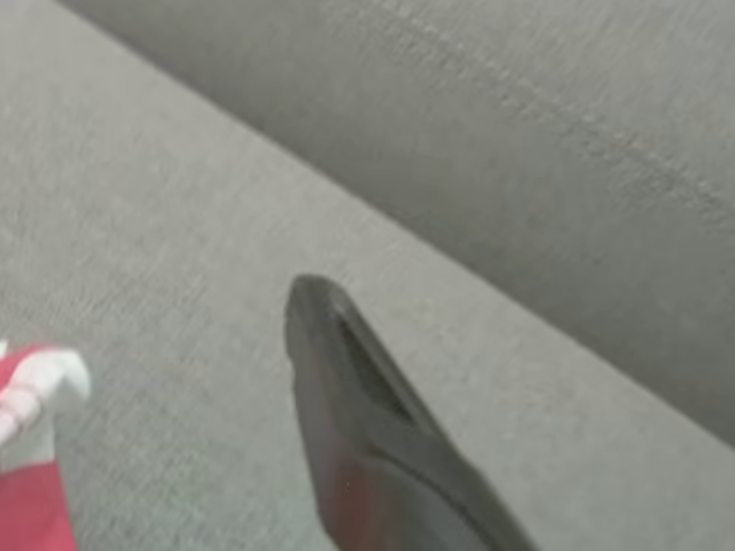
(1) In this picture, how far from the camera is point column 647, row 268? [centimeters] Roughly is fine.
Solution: 35
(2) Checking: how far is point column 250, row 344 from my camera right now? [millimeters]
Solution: 212
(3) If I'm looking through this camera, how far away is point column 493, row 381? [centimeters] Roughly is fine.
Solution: 23
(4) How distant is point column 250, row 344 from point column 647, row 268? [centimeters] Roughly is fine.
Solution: 19
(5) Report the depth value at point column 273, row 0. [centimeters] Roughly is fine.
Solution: 37
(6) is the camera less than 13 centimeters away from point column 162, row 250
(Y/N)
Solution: N.
